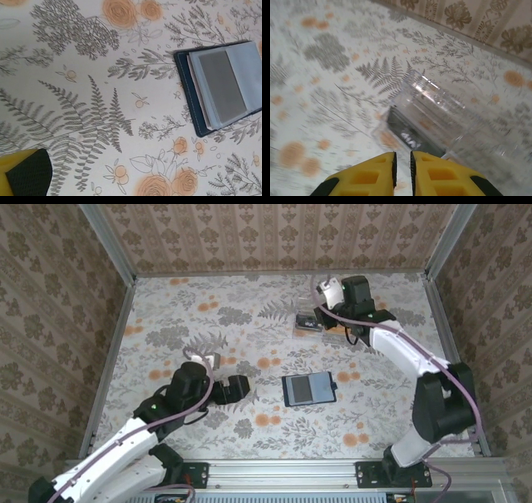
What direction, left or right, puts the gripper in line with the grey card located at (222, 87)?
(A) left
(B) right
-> (B) right
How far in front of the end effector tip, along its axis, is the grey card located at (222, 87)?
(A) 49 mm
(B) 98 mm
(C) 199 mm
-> (C) 199 mm
